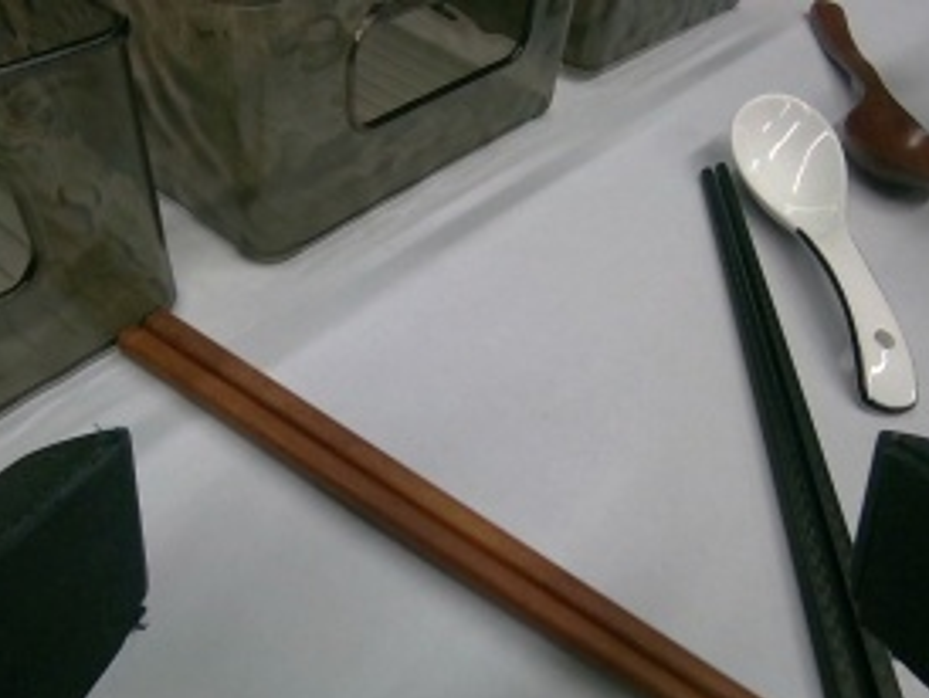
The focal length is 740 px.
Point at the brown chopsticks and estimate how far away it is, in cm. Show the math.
Position in the image: (476, 550)
Edges: (507, 604), (539, 555)
Apparent size = √((539 - 507)² + (604 - 555)²) = 59 px
Physical size ≈ 1.3 cm
Depth = focal length · physical size / apparent size = 740 · 1.3 / 59 = 16.3 cm
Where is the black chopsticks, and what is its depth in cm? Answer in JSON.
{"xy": [798, 459], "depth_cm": 18.9}
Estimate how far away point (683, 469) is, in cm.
18.8
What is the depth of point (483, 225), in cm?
24.3
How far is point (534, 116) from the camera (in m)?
0.29
